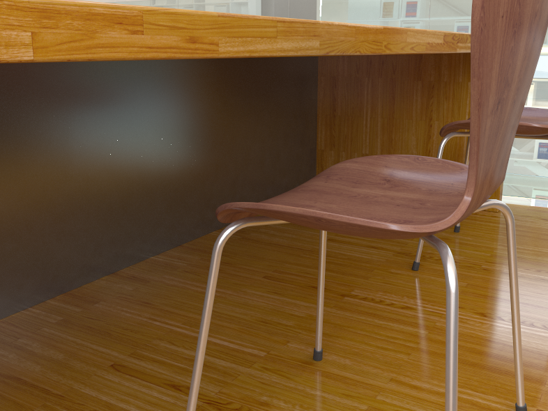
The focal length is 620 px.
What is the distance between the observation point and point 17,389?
1.06 meters

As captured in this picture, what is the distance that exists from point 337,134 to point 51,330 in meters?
1.48

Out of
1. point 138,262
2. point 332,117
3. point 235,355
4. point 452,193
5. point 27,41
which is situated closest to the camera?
point 27,41

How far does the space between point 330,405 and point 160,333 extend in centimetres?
42

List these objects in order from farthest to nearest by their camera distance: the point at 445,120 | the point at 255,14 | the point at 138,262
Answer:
1. the point at 255,14
2. the point at 445,120
3. the point at 138,262

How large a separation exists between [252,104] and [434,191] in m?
1.27

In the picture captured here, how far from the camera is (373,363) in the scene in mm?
1152

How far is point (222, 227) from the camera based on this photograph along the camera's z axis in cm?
201

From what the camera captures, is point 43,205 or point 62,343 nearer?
point 62,343

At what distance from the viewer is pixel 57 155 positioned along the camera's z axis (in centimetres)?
140

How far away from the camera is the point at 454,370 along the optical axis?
628 millimetres

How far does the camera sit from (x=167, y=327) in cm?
130

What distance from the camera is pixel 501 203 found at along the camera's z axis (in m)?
0.86

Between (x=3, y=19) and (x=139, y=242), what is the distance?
127 centimetres

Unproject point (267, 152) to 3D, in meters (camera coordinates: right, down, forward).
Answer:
(-0.02, -0.19, 2.19)

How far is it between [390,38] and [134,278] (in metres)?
0.88

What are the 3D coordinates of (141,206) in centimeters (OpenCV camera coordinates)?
(-36, 0, 167)

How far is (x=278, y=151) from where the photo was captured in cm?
226

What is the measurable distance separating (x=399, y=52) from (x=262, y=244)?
84 centimetres

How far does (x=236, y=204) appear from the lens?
71cm

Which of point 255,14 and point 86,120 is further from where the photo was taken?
point 255,14

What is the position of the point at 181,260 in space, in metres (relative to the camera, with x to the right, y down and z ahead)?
(-0.25, 0.15, 1.71)

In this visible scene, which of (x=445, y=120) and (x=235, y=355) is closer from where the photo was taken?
(x=235, y=355)
